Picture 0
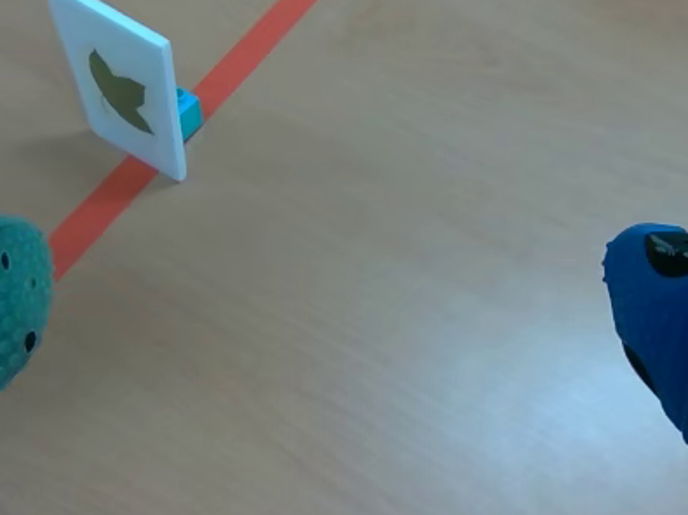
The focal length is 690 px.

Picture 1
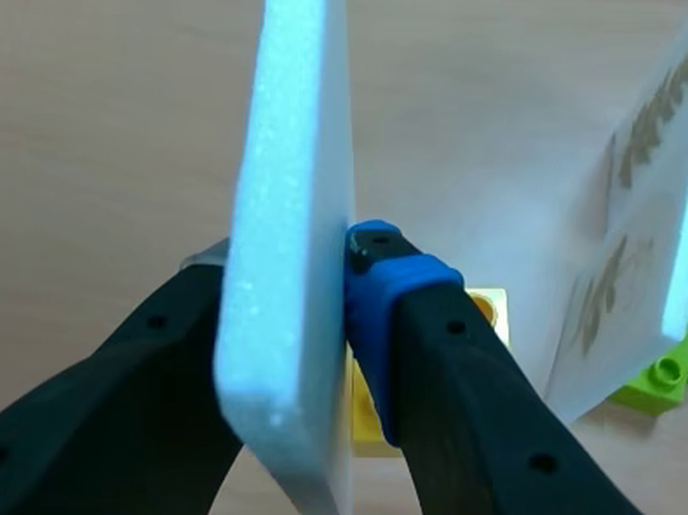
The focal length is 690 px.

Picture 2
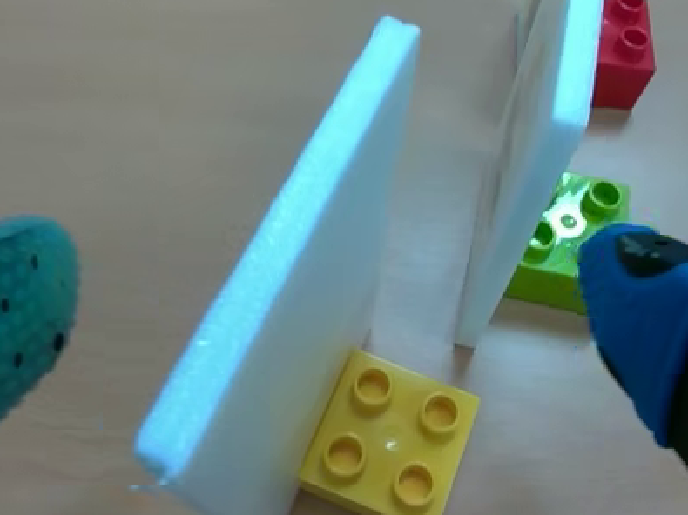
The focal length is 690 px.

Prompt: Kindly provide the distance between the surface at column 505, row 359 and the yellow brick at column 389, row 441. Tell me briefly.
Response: Estimated: 43 mm.

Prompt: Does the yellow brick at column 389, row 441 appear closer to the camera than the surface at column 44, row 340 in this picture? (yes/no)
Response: no

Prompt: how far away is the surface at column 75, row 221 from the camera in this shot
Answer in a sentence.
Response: I'd say 208 mm.

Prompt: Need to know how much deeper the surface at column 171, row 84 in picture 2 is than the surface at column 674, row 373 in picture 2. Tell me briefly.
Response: 135 mm farther.

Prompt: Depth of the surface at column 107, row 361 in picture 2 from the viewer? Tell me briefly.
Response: Roughly 190 mm from the viewpoint.

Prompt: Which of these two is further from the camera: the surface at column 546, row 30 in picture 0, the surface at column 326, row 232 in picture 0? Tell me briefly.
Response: Looks like the surface at column 546, row 30 in picture 0.

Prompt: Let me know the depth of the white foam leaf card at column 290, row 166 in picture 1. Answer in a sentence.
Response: It's roughly 71 mm from the lens.

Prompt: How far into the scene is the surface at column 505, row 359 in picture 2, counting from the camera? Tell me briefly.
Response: Around 186 mm.

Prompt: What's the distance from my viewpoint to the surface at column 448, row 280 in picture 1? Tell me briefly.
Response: Maybe 98 mm.

